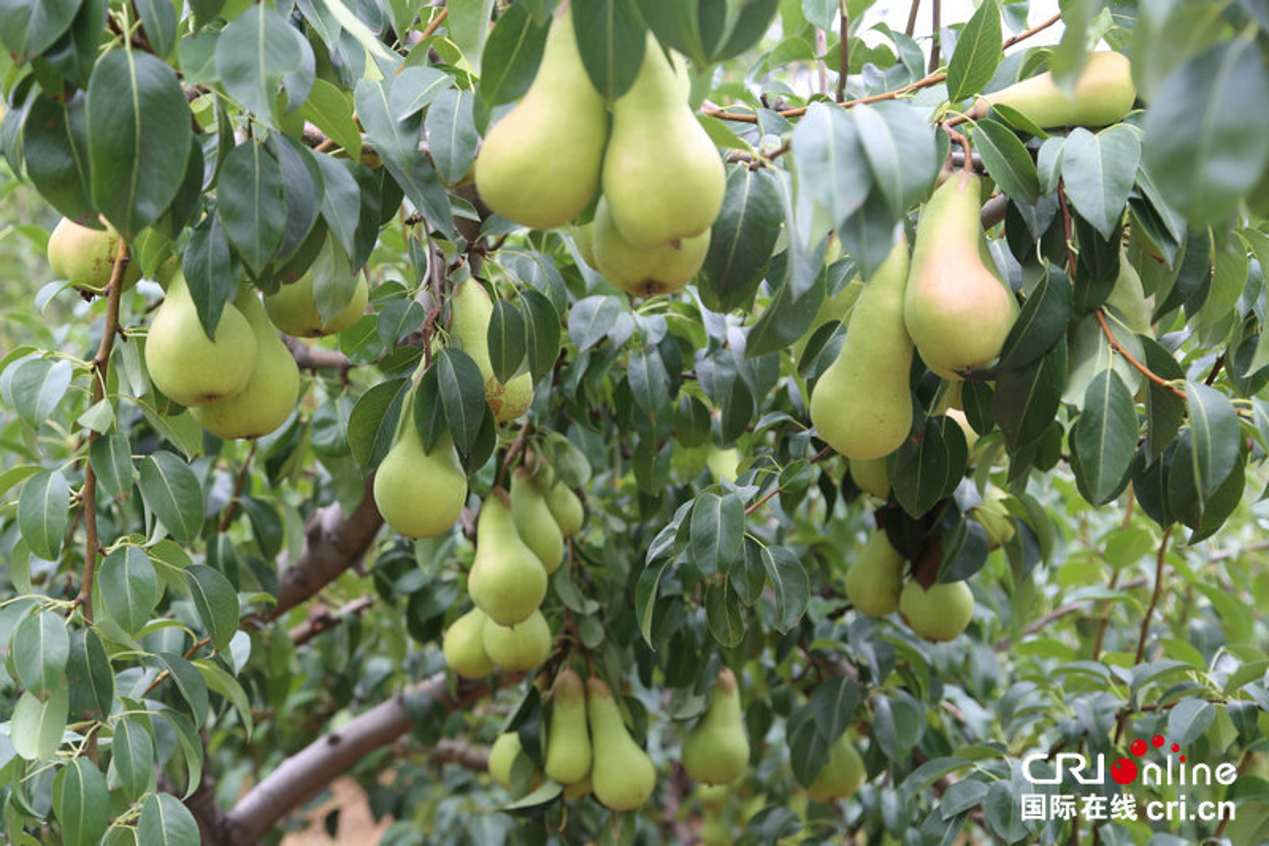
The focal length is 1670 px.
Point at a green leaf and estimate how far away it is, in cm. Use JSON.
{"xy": [135, 138], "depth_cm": 79.0}
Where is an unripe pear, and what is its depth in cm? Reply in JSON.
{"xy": [870, 372], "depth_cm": 91.4}
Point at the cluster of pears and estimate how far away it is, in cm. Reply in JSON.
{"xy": [584, 746], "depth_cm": 141.5}
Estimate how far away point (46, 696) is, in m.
0.972
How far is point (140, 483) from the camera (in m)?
1.036
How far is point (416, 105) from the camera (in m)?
0.899
